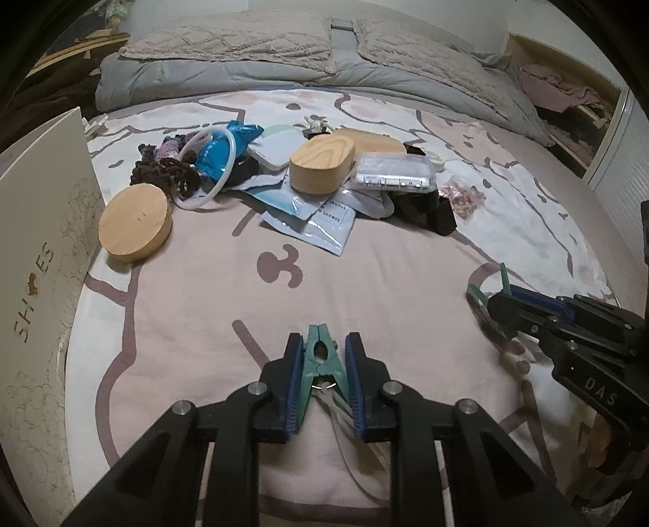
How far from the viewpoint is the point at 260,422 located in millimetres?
69

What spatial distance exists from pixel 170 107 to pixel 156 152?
0.822 feet

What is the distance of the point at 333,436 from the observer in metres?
0.102

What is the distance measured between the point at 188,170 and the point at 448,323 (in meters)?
0.249

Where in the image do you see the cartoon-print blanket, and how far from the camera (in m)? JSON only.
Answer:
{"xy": [365, 284], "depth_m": 0.160}

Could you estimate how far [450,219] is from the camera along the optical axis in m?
0.204

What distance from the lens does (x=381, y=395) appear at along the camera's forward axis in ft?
0.252

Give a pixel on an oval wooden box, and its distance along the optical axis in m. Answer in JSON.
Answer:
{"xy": [323, 168], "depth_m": 0.174}

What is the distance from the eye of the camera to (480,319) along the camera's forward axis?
0.150 meters

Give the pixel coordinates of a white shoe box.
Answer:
[37,260]

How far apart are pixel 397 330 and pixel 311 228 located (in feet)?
0.314

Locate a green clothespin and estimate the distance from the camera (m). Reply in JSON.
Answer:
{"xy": [323, 361], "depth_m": 0.121}

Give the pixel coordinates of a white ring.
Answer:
(211,168)

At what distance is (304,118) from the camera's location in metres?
0.327

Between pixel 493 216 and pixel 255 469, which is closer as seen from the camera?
pixel 255 469

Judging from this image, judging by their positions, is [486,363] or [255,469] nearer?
[255,469]

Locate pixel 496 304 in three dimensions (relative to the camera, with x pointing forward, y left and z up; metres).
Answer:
(0.130, -0.111, -0.016)

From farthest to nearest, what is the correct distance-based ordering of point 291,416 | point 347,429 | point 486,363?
point 486,363
point 347,429
point 291,416

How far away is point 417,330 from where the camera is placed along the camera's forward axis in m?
0.142

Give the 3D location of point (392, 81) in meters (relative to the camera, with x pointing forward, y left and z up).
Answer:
(0.597, -0.228, 0.639)

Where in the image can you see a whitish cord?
(336, 407)

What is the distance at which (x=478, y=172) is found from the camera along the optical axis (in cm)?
29.6
